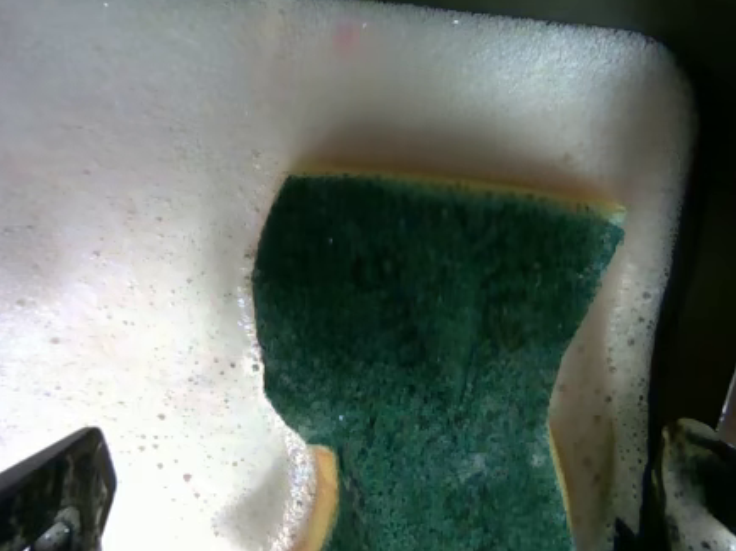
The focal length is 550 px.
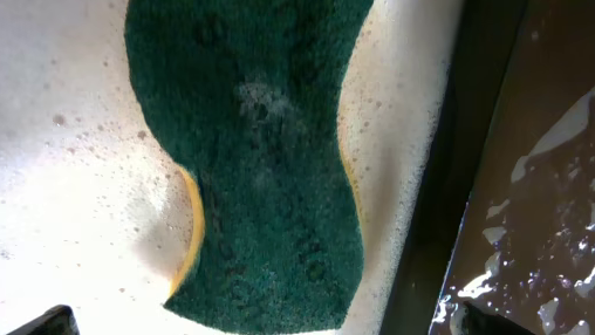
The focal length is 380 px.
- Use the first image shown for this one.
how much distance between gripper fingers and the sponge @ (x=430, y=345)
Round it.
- Approx. 3 centimeters
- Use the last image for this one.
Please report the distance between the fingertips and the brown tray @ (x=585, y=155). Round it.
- Approx. 15 centimeters
